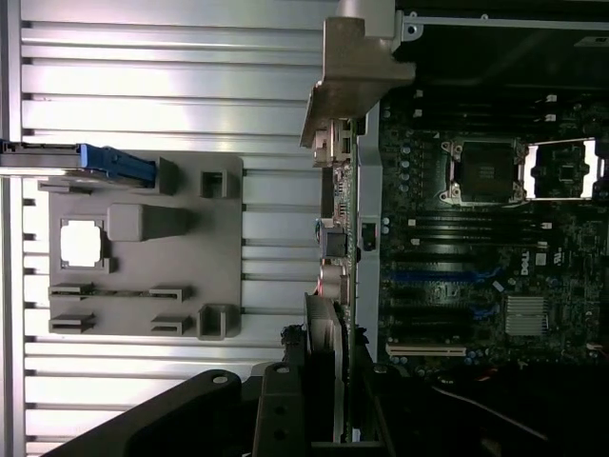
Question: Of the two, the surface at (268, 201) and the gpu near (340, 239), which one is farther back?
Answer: The surface at (268, 201) is farther.

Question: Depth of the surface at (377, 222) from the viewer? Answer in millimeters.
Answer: Around 264 millimeters.

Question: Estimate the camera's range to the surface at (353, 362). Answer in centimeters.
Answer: Depth: 12.0 centimeters.

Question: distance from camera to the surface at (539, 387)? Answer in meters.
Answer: I'd estimate 0.377 meters.

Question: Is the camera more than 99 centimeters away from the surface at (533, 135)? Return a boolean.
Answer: false

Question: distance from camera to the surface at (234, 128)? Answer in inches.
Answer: Roughly 16.8 inches.

